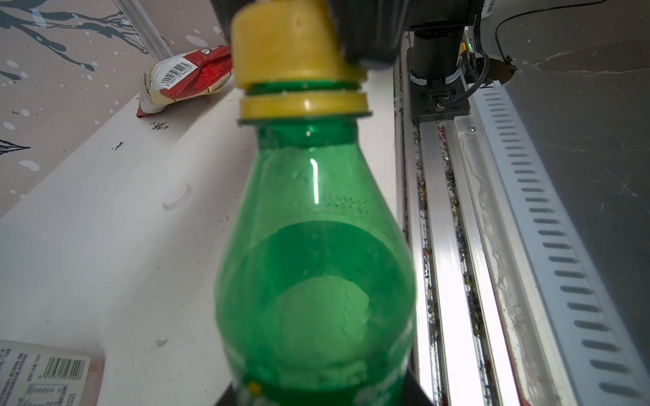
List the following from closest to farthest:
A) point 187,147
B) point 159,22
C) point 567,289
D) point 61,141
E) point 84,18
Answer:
1. point 567,289
2. point 187,147
3. point 61,141
4. point 84,18
5. point 159,22

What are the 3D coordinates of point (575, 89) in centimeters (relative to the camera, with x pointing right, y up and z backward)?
(31.1, 12.6, -28.2)

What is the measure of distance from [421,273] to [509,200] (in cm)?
11.2

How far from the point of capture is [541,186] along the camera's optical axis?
221mm

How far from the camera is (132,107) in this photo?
60.8cm

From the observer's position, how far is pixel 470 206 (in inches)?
9.01

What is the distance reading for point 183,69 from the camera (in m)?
0.399

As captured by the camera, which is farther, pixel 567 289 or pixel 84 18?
pixel 84 18

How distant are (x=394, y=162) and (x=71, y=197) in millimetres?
561

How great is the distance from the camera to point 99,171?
44.6 centimetres

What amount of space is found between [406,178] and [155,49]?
2.932ft

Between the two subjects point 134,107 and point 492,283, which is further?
point 134,107

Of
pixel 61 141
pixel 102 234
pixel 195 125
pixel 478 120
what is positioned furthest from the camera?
pixel 61 141

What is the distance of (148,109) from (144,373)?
478mm

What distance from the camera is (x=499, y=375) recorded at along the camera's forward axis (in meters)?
0.153

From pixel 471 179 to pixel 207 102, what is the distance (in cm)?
52.8

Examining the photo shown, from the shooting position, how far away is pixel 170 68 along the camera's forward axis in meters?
0.393

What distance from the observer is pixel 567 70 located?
0.304 meters

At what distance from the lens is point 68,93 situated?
21.50 inches

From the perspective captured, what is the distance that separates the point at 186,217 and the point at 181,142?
0.641ft

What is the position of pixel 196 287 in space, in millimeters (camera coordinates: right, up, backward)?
(-136, -89, -244)

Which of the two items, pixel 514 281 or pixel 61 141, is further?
pixel 61 141

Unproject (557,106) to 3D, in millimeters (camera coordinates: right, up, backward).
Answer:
(280, 103, -273)
